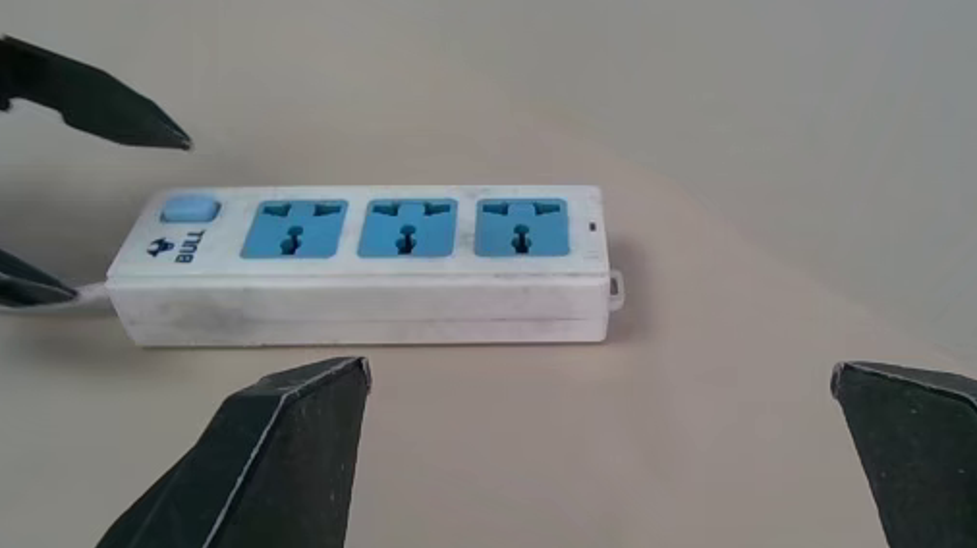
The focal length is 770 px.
From the image, the width of the power strip is estimated at 5.9 cm.
Judging from the image, the power strip is about 17.2 cm long.
The scene depth at the switch is 27.8 cm.
